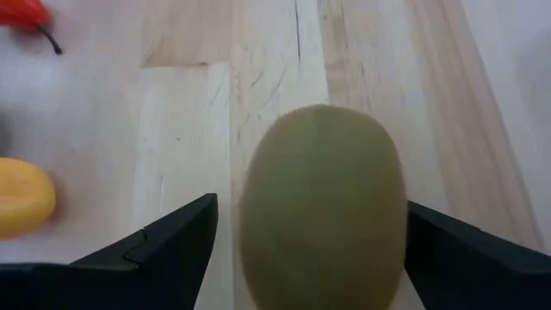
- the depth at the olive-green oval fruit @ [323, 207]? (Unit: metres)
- Roughly 0.080 m.
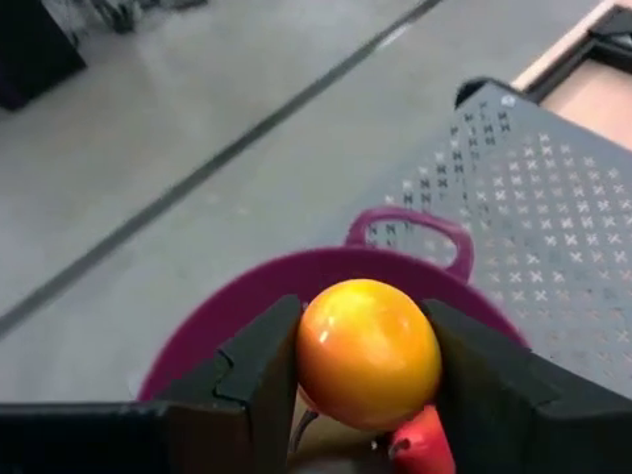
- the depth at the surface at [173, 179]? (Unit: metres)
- Roughly 1.776 m.
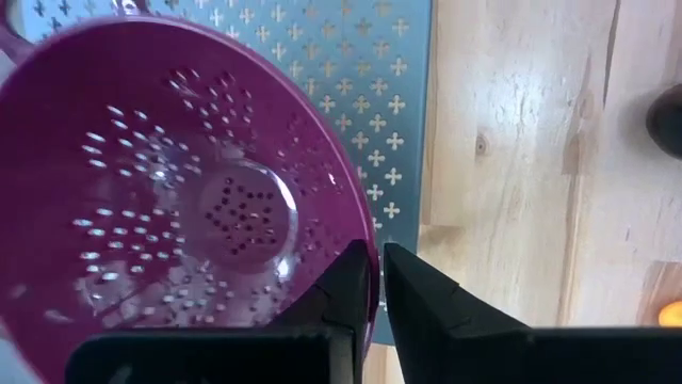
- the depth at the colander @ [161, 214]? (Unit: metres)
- Roughly 0.156 m.
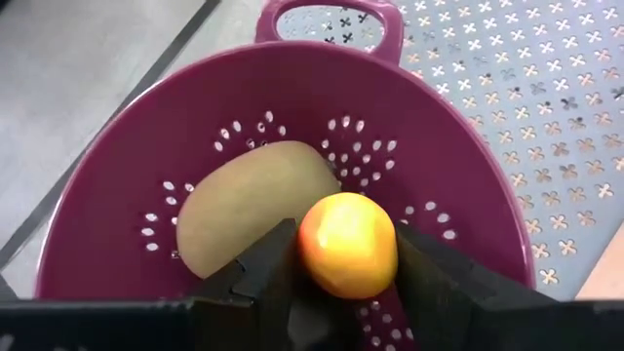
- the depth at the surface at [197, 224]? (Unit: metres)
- Roughly 0.117 m.
